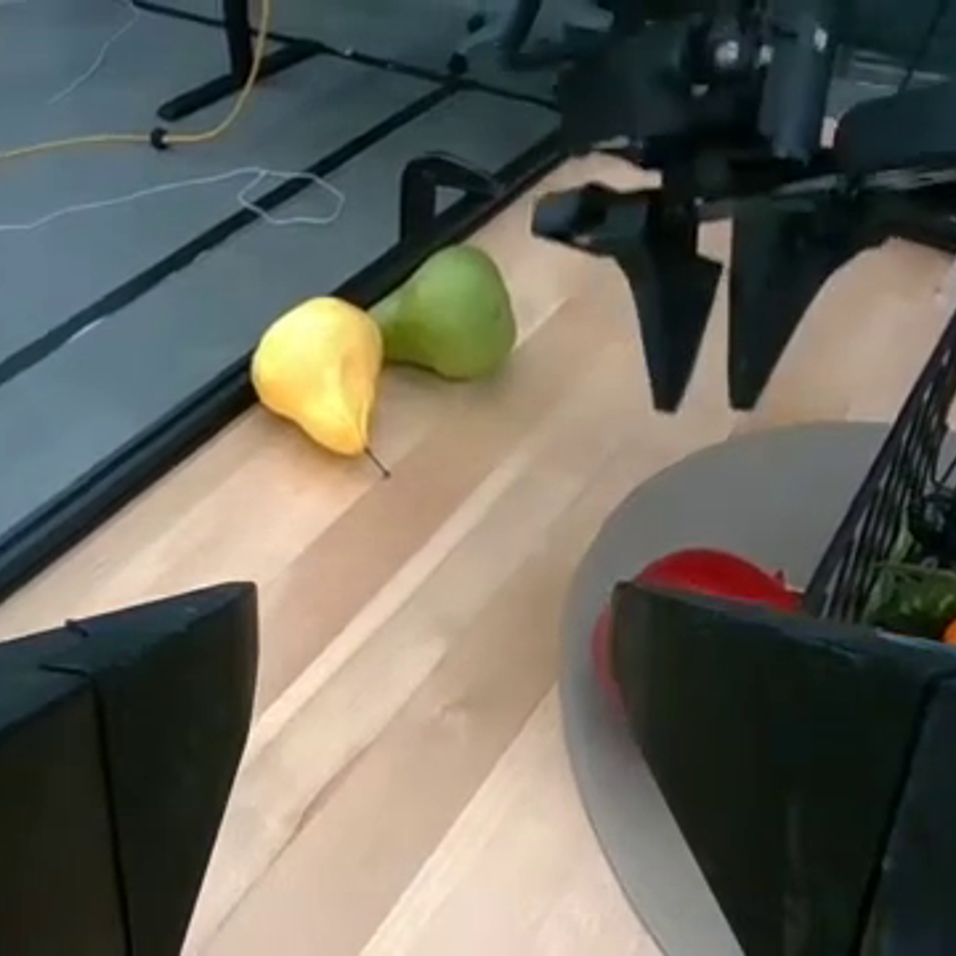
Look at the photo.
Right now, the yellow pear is 410 millimeters from the gripper tips.
